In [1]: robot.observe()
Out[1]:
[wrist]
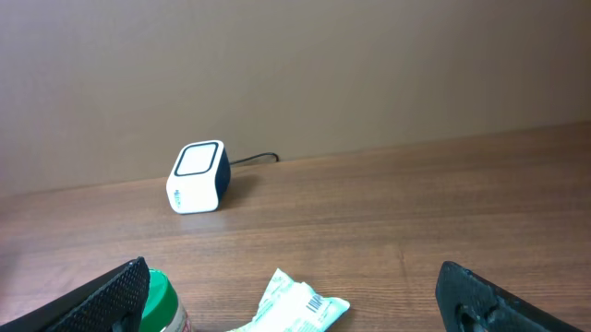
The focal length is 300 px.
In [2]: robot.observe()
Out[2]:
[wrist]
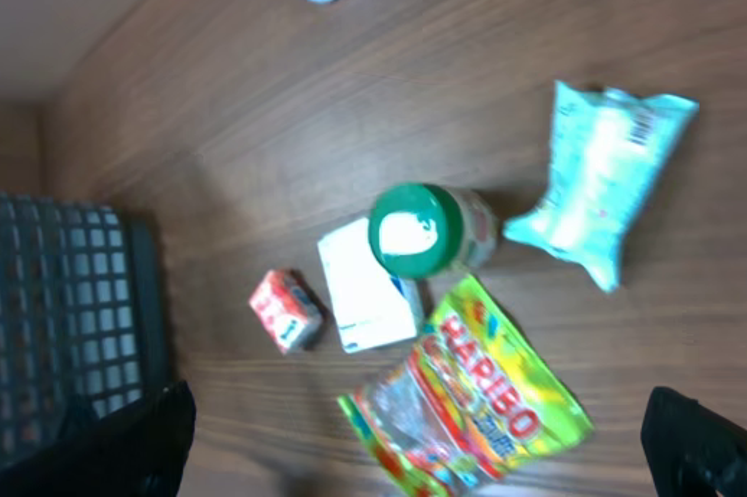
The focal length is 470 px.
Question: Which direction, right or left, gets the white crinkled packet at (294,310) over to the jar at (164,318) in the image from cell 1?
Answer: Left

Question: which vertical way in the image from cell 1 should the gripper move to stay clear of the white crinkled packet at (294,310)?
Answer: Up

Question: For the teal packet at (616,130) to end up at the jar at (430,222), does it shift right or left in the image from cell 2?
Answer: Left

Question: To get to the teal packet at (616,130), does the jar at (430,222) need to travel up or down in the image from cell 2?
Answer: Up

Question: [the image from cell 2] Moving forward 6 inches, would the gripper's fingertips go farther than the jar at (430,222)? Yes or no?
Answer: No

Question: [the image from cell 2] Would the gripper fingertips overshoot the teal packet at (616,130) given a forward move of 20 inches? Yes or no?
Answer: Yes

